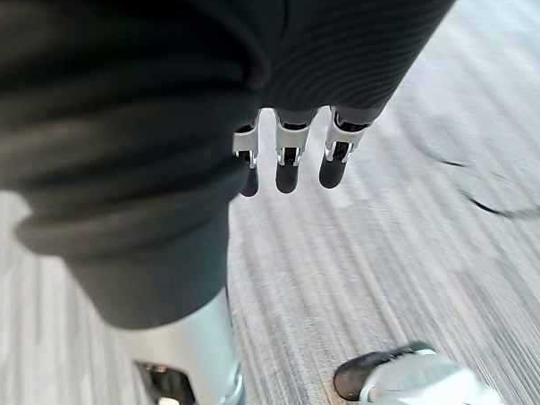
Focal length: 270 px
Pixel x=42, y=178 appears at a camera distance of 4.4 cm.
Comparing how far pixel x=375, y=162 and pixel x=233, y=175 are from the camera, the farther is pixel x=375, y=162.
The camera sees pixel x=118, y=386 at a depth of 64.0 cm.
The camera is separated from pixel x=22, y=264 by 88.9 cm.
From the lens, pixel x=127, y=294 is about 5.6 cm away.
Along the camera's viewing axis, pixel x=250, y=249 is 64.2 cm out.
